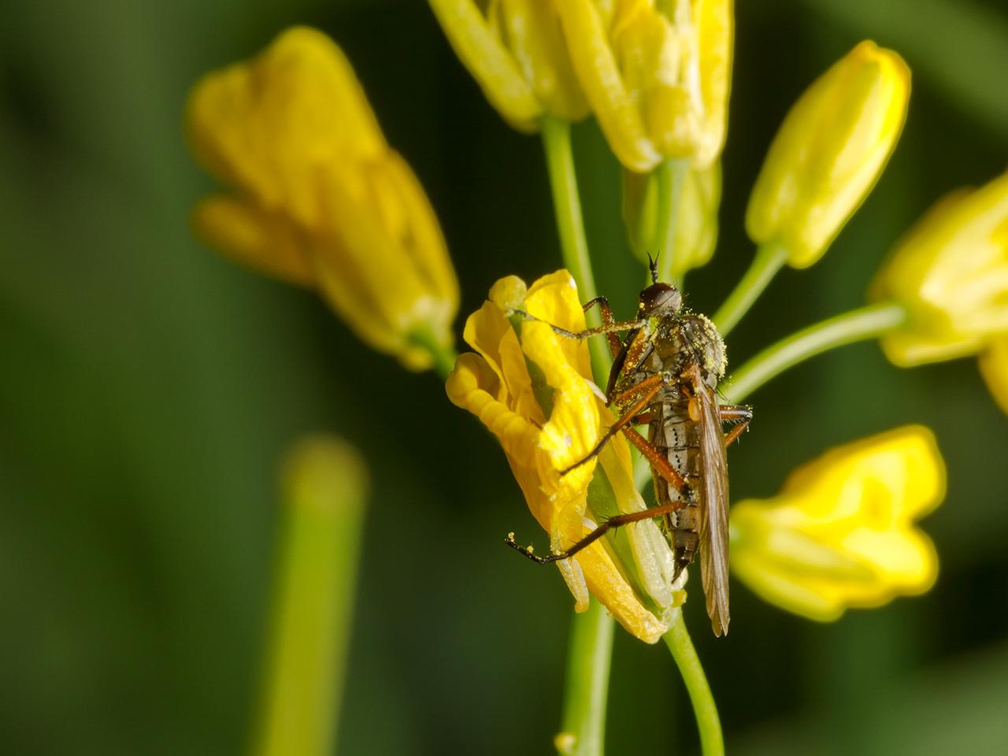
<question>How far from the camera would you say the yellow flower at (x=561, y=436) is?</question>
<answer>5.7 centimetres.</answer>
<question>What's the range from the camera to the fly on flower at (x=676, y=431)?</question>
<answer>6.7 centimetres.</answer>
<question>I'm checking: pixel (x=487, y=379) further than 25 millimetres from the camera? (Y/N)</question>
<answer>Y.</answer>
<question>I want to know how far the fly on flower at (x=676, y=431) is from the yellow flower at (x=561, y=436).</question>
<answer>1.1 centimetres.</answer>
